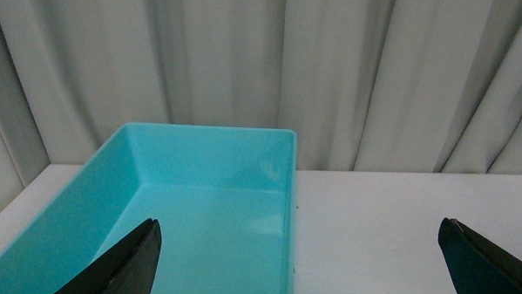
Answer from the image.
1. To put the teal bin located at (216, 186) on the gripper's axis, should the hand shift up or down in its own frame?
down
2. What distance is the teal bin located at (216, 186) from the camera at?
20.5 inches
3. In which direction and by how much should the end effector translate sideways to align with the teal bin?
left 3.1 inches
